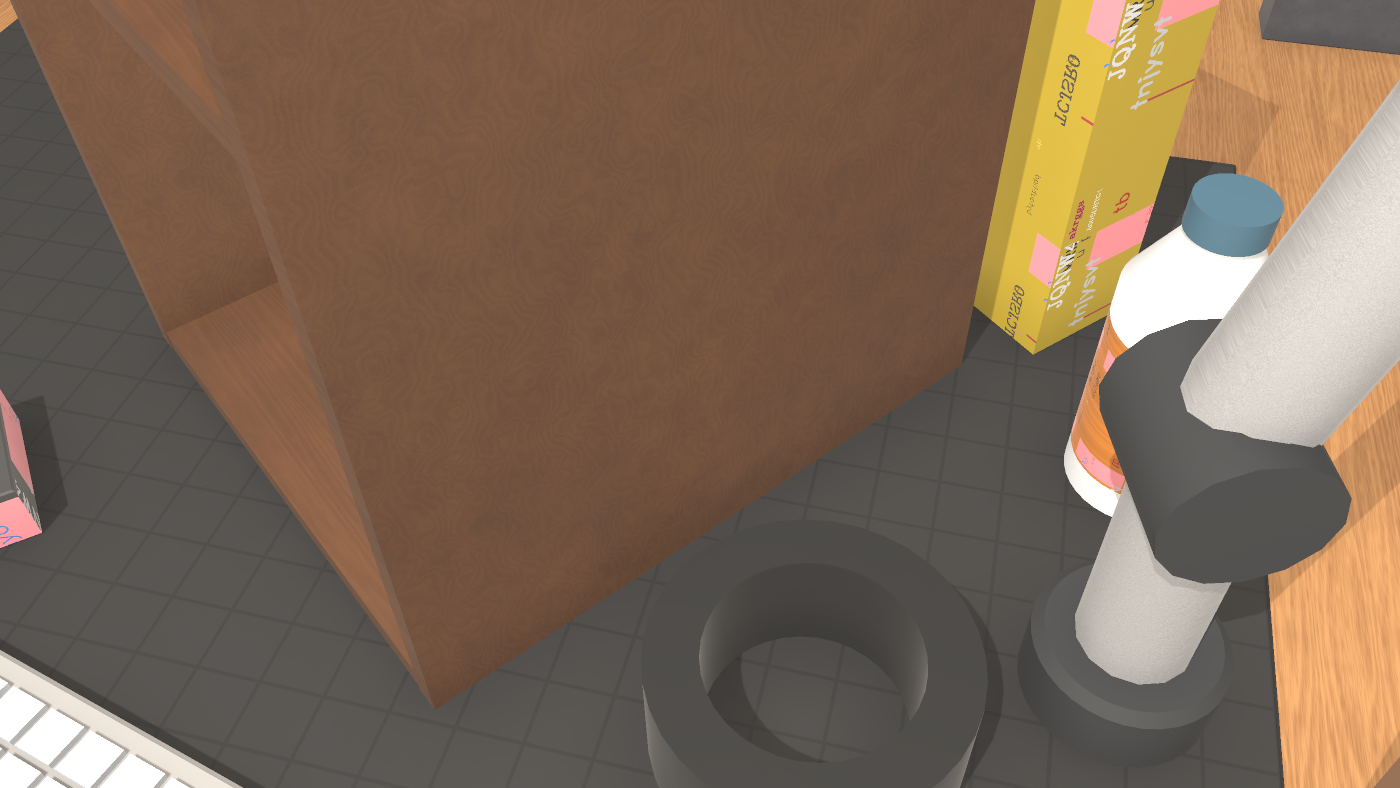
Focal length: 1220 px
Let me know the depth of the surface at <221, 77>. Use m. 0.256 meters
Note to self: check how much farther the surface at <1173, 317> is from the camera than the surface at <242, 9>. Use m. 0.182 meters
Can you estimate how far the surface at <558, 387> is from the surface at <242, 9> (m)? 0.164 meters
